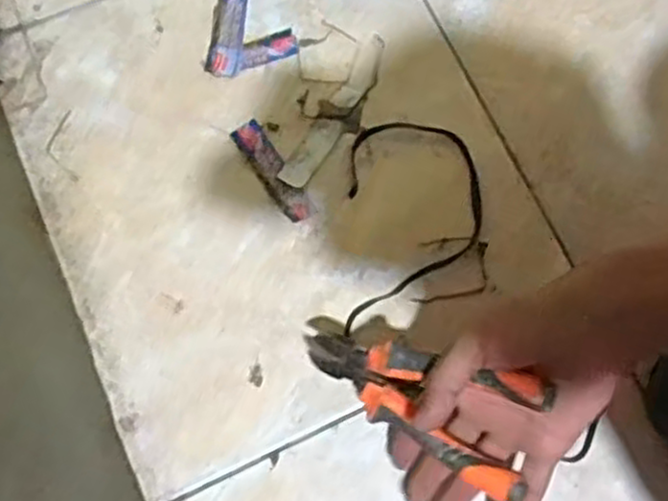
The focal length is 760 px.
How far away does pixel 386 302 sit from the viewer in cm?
55.9

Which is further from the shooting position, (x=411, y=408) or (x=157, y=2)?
(x=157, y=2)

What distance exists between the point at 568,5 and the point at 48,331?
462 millimetres

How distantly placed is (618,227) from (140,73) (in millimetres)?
393

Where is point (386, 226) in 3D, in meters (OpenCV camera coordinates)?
(0.041, -0.018, 0.569)

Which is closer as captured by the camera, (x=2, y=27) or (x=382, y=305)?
(x=382, y=305)

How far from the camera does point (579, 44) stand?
590 millimetres

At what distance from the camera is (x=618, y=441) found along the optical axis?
1.686ft

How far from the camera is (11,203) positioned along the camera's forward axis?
55.3cm

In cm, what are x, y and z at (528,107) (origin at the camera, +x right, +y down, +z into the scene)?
(15.5, -11.3, 58.5)

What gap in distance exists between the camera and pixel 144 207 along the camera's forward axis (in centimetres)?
59.8

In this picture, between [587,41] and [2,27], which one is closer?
[587,41]

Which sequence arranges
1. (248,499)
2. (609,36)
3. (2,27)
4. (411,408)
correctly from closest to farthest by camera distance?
(411,408) → (248,499) → (609,36) → (2,27)

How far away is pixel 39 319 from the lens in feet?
1.733

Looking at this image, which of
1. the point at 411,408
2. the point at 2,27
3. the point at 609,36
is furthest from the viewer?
the point at 2,27

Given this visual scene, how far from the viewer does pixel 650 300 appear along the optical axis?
0.398 meters

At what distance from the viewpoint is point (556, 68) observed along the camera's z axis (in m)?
0.590

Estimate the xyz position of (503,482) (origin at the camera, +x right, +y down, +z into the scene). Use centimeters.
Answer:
(10.0, 13.5, 44.4)

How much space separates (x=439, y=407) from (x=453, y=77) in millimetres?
291

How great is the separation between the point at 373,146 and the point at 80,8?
0.920 ft

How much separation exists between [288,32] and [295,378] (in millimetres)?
283

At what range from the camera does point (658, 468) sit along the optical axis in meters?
0.508

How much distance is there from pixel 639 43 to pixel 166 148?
15.23 inches
